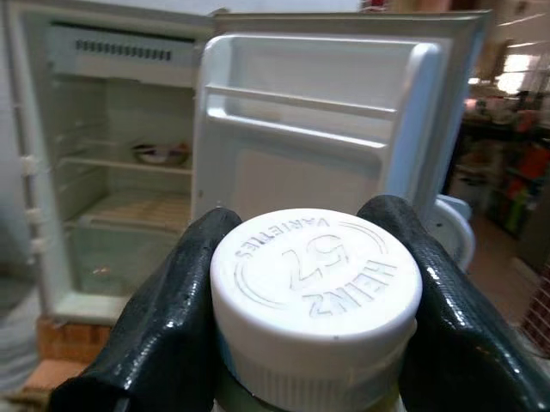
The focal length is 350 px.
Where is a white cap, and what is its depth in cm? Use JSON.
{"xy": [318, 289], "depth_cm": 6.0}
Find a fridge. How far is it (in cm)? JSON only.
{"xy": [329, 111], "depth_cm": 47.7}
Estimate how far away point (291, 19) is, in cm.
55.1
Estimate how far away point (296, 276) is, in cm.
6.2
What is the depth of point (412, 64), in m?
0.430
